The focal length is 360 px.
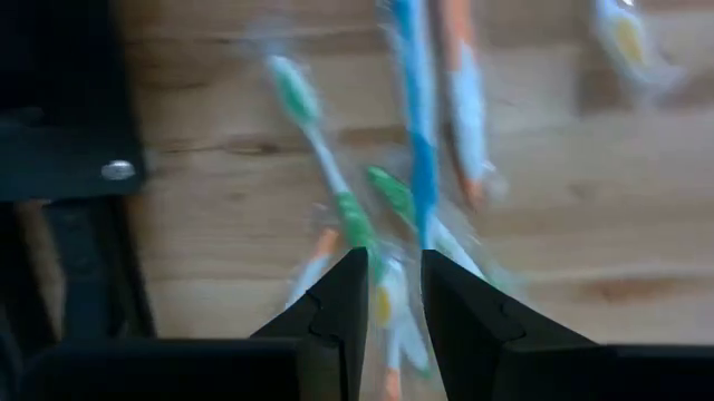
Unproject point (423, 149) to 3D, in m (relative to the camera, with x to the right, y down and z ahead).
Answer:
(0.029, -0.025, 0.166)

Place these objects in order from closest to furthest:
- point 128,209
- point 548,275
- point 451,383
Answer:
point 451,383
point 128,209
point 548,275

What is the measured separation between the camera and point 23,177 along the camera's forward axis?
14.1 centimetres

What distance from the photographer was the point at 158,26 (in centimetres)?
15.2

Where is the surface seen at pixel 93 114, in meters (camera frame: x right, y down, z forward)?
(-0.104, -0.035, 0.139)

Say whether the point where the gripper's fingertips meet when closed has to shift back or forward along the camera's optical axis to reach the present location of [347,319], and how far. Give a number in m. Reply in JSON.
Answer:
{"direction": "back", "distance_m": 0.045}

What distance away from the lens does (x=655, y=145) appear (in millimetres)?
177

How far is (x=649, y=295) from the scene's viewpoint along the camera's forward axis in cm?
20.1

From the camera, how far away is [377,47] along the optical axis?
0.158 m

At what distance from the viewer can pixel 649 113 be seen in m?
0.172

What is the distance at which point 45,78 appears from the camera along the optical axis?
134mm

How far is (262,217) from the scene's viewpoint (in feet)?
0.584

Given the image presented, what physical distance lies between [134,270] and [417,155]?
149 mm

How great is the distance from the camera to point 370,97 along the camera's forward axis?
0.164m

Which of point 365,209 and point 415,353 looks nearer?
point 365,209

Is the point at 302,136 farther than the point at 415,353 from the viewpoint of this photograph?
No

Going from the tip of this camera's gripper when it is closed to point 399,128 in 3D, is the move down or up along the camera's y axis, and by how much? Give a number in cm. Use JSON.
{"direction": "up", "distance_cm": 5.4}

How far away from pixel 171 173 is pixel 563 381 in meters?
0.174

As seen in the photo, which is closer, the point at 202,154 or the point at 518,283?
the point at 202,154

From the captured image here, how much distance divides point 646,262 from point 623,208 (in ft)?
0.120

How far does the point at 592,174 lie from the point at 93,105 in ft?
0.739

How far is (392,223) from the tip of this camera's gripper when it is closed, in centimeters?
7.3

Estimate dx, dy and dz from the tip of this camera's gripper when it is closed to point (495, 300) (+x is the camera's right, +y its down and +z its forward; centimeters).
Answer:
(1.7, 0.0, -3.9)

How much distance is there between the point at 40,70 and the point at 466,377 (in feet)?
0.570

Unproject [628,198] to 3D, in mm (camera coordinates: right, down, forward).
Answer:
(139, -2, 184)

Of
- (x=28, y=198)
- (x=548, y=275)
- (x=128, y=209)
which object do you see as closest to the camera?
(x=28, y=198)

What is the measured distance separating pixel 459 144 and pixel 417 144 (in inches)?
0.75
